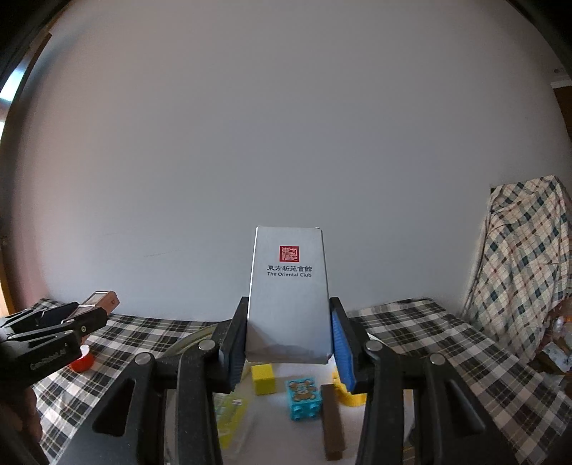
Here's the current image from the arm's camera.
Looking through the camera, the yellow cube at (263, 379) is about 8.4 in away.
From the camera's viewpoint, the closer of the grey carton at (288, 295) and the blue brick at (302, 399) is the grey carton.
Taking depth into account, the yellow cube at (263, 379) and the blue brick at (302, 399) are 2.1 in apart.
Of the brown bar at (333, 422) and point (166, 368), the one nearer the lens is point (166, 368).
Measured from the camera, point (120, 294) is 15.1 in away.
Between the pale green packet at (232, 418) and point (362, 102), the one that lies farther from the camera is point (362, 102).
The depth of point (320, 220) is 15.5 in.
